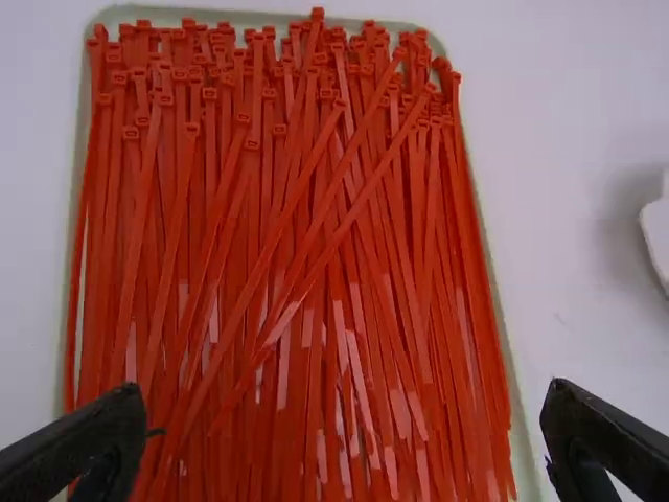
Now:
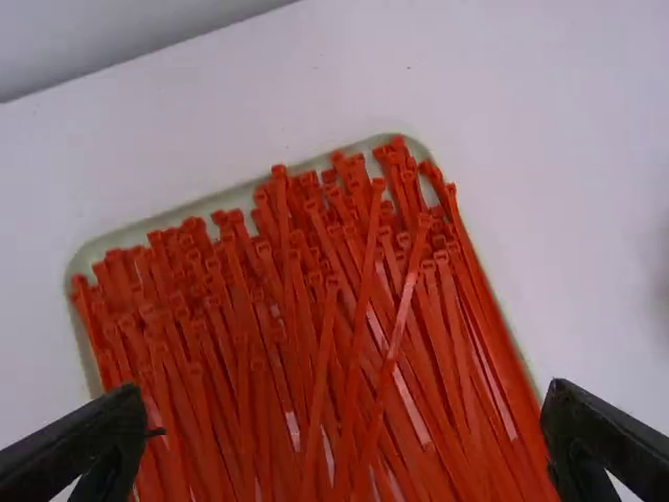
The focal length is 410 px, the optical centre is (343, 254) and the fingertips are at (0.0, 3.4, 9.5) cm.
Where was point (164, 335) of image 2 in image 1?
[172, 91]
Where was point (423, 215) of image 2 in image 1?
[427, 88]
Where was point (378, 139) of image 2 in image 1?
[406, 27]
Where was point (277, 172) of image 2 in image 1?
[316, 12]
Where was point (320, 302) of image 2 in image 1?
[323, 117]
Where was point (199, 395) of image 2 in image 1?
[187, 152]
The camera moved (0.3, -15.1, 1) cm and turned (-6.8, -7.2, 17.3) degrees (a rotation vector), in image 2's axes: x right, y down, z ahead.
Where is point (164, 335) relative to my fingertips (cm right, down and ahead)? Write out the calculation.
Same point in image 1: (172, 91)
Lens distortion: small
With the camera's turn undone = (172, 91) rotated by (6.8, 7.2, -17.3) degrees = (176, 94)
Parallax in y = 94 - 335 = -241 px
Pixels from centre = 94 - 254 = -160 px
Depth = (focal length * move down - pixels from centre * move ahead) / parallax = (410 * (-15.1) - (-160) * 1) / (-241) = (-6191 - (-160)) / (-241) = -6031 / (-241) = 25.0 cm
Right of the camera = (x - centre x) * depth / focal length = (164 - 343) * 25.0 / 410 = -10.9 cm
Down from the camera = (y - centre y) * depth / focal length = (335 - 254) * 25.0 / 410 = 4.9 cm
Offset = (right, down, depth) - fingertips = (-10.9, 4.9, 25.0) - (0.0, 3.4, 9.5) = (-10.9, 1.5, 15.5) cm
Between the fingers? no
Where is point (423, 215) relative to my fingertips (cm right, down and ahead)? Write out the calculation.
Same point in image 1: (427, 88)
Lens distortion: small
With the camera's turn undone = (427, 88) rotated by (6.8, 7.2, -17.3) degrees = (422, -4)
Parallax in y = -4 - 215 = -219 px
Pixels from centre = -4 - 254 = -258 px
Depth = (focal length * move down - pixels from centre * move ahead) / parallax = (410 * (-15.1) - (-258) * 1) / (-219) = (-6191 - (-258)) / (-219) = -5933 / (-219) = 27.1 cm
Right of the camera = (x - centre x) * depth / focal length = (423 - 343) * 27.1 / 410 = 5.3 cm
Down from the camera = (y - centre y) * depth / focal length = (215 - 254) * 27.1 / 410 = -2.6 cm
Offset = (right, down, depth) - fingertips = (5.3, -2.6, 27.1) - (0.0, 3.4, 9.5) = (5.3, -6.0, 17.6) cm
Between the fingers? no
